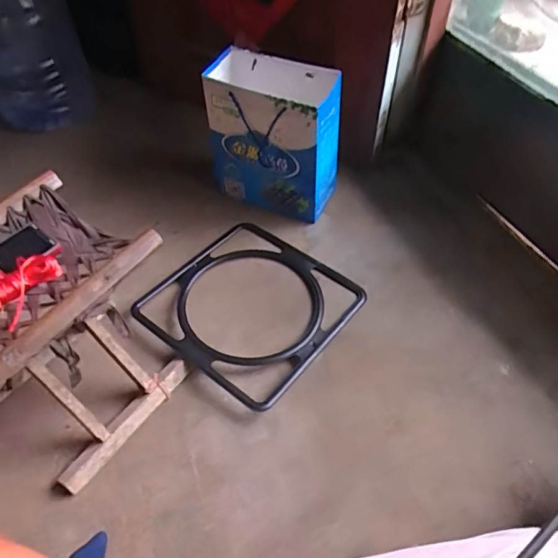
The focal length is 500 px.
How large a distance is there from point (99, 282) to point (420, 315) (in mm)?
579

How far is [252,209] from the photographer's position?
112.6cm

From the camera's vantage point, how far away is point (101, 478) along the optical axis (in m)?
0.740

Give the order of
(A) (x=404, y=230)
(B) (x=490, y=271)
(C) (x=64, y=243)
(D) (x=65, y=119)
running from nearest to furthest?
(C) (x=64, y=243) < (B) (x=490, y=271) < (A) (x=404, y=230) < (D) (x=65, y=119)

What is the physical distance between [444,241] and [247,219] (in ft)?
1.407

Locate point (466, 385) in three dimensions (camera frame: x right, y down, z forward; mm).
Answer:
(316, 180, 833)

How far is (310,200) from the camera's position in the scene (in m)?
1.021

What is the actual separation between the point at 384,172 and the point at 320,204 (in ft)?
0.544

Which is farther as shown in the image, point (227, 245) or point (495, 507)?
point (227, 245)

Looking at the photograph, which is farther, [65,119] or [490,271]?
[65,119]

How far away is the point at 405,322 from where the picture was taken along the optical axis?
0.902 m

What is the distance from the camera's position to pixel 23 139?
1449mm

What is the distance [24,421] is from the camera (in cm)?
79.6

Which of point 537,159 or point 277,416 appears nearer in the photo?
point 277,416

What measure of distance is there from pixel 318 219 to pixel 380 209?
13.7cm

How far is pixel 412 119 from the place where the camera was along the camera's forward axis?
3.444 ft

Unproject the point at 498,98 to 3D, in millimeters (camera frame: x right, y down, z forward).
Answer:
(421, -345, 949)

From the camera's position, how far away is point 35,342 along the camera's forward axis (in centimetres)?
52.6

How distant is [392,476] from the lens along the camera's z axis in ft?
2.432

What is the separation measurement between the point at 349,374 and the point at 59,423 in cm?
48.0

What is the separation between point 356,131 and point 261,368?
54.9 centimetres

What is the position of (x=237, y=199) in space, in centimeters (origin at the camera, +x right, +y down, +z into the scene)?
(-9.4, -18.0, 112.9)

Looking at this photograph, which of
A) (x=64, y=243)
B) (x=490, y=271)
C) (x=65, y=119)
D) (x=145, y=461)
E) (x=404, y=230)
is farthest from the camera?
(x=65, y=119)
